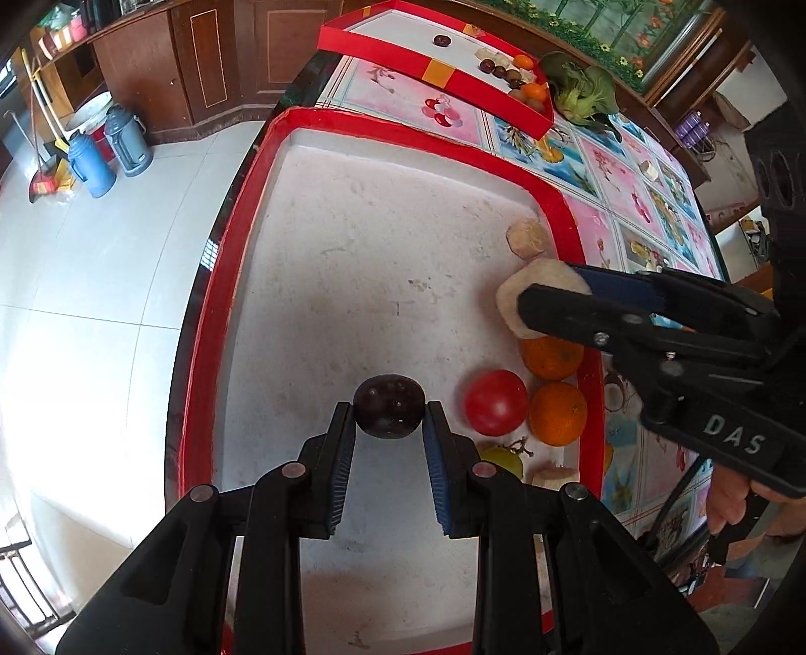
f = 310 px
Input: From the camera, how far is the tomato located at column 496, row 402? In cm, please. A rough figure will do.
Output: 13 centimetres
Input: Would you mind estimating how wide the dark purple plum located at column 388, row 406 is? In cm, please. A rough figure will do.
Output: 3 centimetres
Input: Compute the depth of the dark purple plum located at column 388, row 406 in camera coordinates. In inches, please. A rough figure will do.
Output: 4 inches
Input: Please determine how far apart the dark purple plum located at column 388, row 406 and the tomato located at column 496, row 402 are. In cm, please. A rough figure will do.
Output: 5 centimetres
